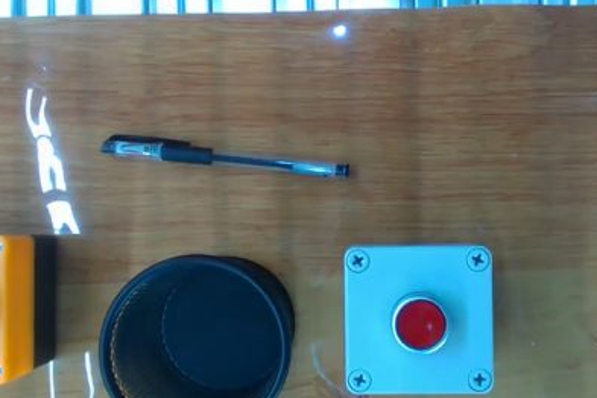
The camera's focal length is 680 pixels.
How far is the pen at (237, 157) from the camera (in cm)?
40.7
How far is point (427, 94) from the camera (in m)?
0.42
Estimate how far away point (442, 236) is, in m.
0.42
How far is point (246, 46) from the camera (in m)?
0.42
